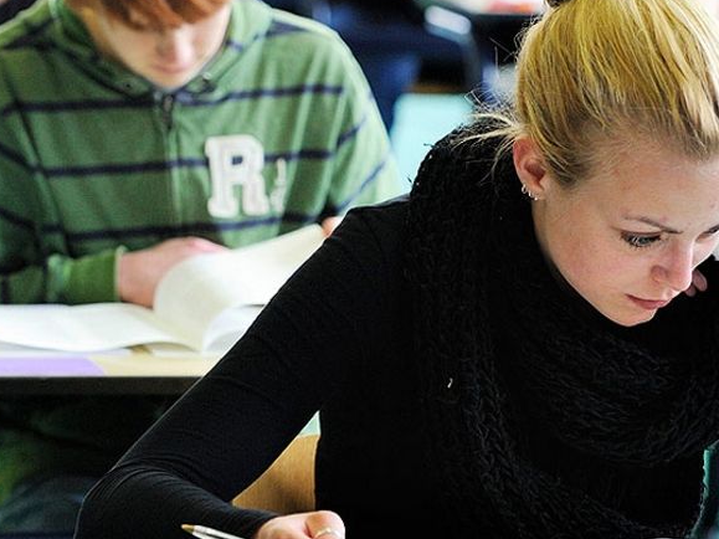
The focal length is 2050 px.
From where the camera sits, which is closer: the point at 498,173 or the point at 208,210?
the point at 498,173

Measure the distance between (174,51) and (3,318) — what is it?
0.40 m

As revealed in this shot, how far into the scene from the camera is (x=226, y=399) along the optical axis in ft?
4.99

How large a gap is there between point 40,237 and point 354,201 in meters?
0.36

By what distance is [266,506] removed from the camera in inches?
67.0

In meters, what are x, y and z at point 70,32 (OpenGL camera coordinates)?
(-0.33, 0.27, -2.31)

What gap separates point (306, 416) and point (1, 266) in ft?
2.64

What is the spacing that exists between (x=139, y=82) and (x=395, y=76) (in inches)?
147

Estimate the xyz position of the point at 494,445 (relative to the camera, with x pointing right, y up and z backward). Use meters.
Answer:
(0.10, -0.13, -1.55)

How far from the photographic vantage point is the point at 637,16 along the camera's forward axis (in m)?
1.45

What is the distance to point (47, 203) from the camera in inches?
89.3

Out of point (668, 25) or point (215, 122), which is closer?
point (668, 25)

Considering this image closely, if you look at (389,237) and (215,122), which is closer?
(389,237)

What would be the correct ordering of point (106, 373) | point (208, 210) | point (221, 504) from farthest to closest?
point (208, 210)
point (106, 373)
point (221, 504)

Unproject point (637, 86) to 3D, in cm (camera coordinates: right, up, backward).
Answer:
(20, 13, -145)

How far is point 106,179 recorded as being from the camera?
89.8 inches

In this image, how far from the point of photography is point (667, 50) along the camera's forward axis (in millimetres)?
1440

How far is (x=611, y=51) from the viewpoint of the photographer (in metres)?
1.46

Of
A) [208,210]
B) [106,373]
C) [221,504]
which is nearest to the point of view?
[221,504]

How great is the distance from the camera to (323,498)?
1674mm

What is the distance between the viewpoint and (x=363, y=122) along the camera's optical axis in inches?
94.4

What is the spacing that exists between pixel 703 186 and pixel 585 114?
0.32 ft

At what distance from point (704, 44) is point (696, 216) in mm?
122
